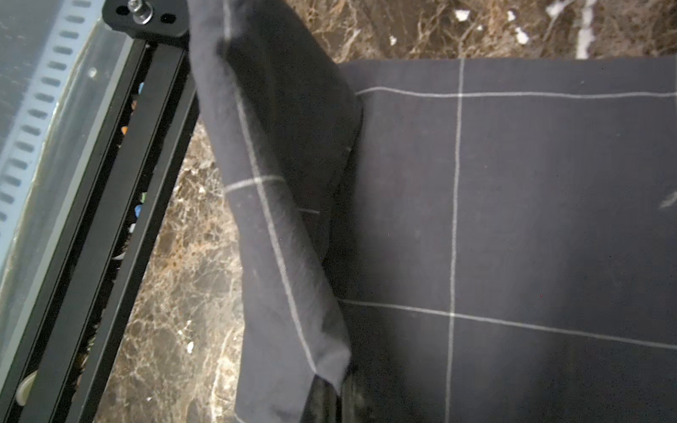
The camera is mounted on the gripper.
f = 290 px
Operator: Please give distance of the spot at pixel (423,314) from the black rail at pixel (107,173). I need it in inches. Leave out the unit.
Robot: 8.1
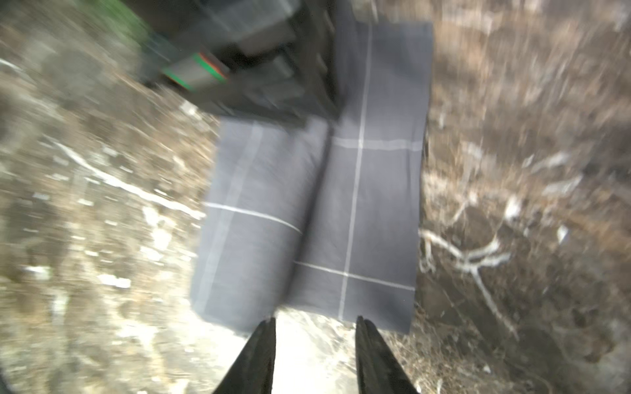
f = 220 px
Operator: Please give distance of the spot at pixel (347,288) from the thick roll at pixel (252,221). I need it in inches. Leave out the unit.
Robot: 3.3
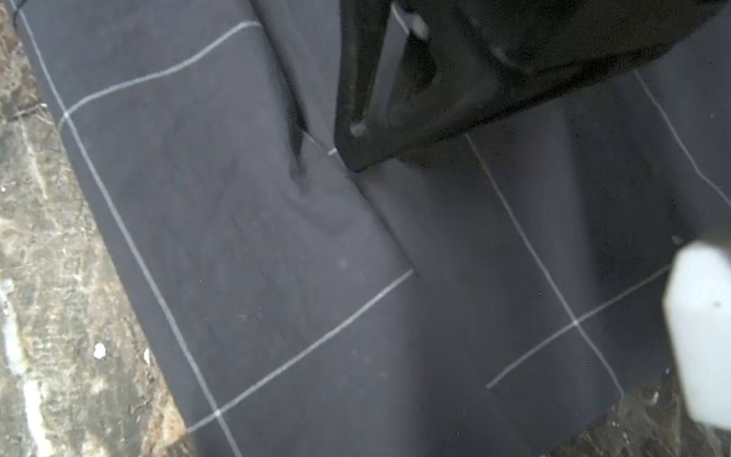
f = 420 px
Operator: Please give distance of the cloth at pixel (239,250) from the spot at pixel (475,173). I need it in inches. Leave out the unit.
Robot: 3.8
